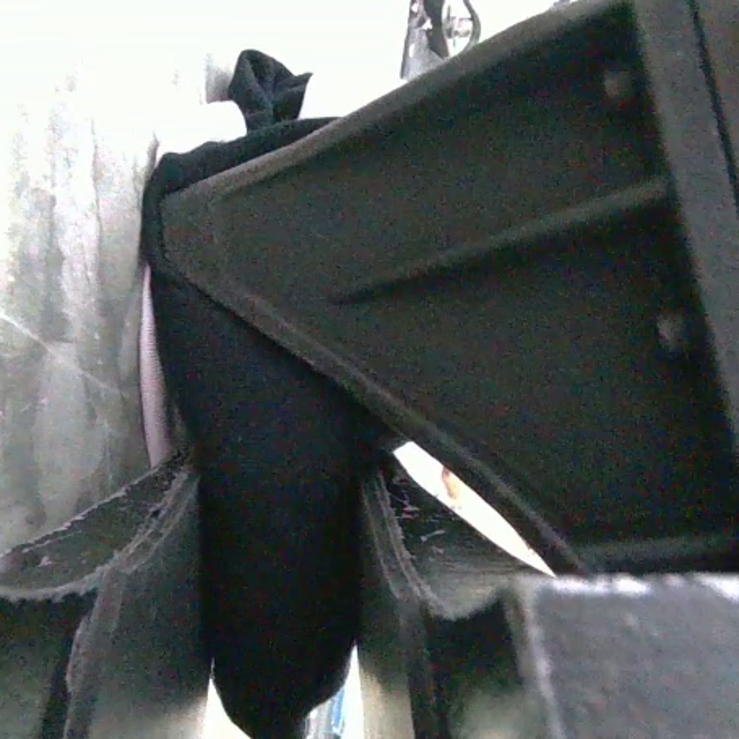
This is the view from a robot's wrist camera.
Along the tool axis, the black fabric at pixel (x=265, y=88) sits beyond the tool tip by 5.3cm.
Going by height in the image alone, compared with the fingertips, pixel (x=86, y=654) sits lower.
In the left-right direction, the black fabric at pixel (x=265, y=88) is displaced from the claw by 0.5cm to the left.
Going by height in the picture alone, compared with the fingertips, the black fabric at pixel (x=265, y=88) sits higher.
